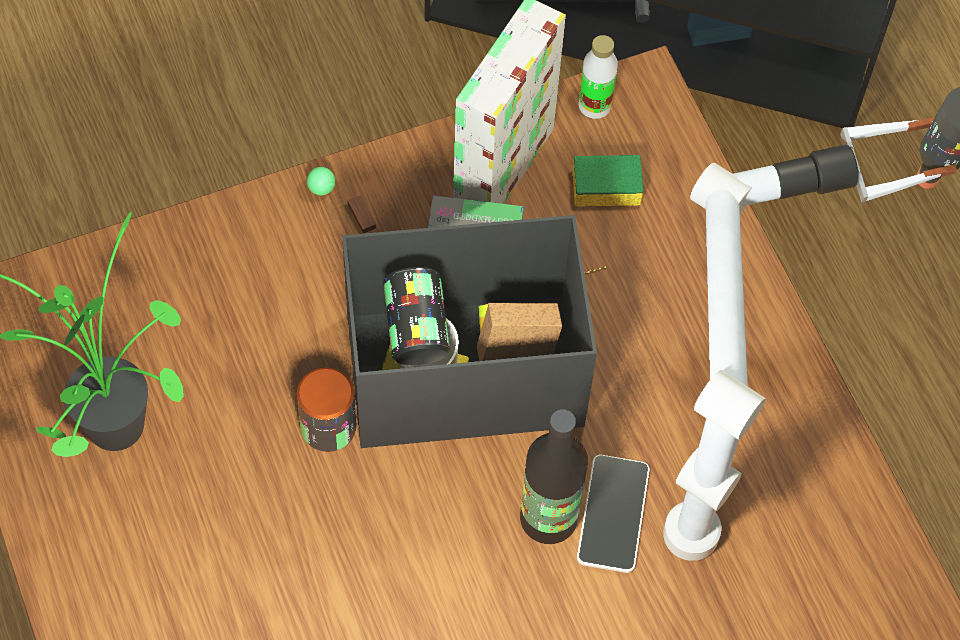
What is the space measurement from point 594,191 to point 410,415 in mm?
449

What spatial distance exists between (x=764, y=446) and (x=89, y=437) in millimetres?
891

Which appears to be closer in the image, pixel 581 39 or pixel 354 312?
pixel 354 312

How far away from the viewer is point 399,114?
400.7cm

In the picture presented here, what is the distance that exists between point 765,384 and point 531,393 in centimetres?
35.3

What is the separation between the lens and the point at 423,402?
2.675m

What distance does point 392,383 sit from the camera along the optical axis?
8.579ft

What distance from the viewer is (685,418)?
9.225 ft

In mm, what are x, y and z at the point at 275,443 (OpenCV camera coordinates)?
(-271, 164, 2779)

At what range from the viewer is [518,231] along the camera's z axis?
2.710m

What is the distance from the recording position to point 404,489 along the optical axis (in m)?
2.754

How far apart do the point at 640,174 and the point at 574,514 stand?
538 millimetres

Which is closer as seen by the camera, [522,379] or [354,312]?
[522,379]

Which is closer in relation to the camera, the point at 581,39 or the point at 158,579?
the point at 158,579

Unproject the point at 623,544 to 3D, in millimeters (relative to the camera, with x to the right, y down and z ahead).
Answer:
(186, 291, 2718)

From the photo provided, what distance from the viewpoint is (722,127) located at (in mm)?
4012

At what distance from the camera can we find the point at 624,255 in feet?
9.595
